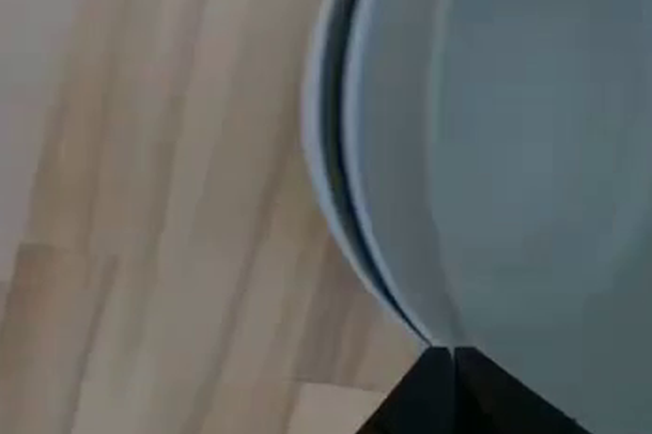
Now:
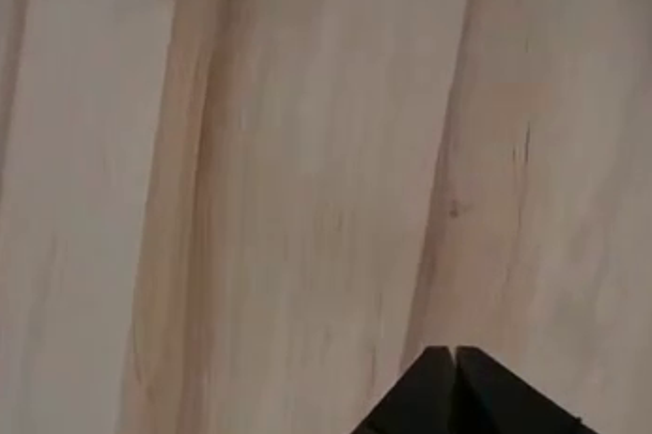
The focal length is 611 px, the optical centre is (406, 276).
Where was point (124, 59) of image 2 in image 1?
out of view
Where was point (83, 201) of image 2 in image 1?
out of view
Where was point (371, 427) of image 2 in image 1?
on the gripper
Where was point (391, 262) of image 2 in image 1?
out of view
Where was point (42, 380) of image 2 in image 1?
out of view
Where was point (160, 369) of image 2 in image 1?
out of view
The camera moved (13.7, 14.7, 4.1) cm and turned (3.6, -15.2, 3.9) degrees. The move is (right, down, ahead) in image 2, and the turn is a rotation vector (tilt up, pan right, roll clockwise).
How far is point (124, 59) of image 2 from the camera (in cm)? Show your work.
Match in image 1: out of view, so can't triangulate
Depth by eye ≈ 18.8 cm
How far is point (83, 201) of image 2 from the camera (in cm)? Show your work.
Match in image 1: out of view, so can't triangulate
Depth by eye ≈ 19.2 cm
